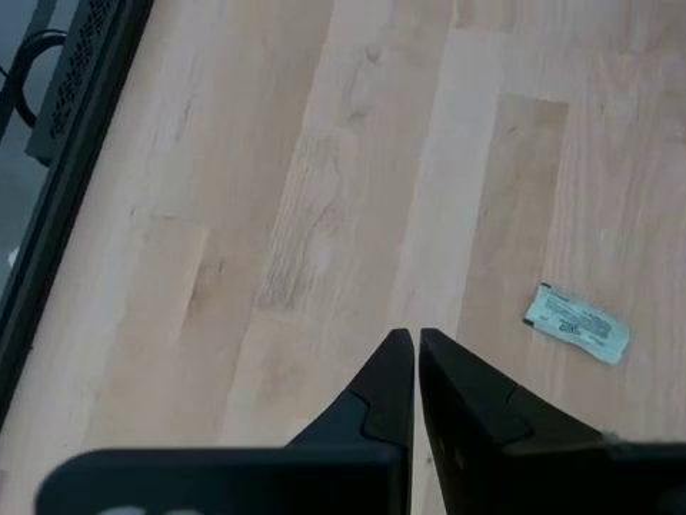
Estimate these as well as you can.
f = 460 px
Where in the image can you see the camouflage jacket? not in this picture
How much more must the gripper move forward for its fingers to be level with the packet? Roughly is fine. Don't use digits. sixteen centimetres
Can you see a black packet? no
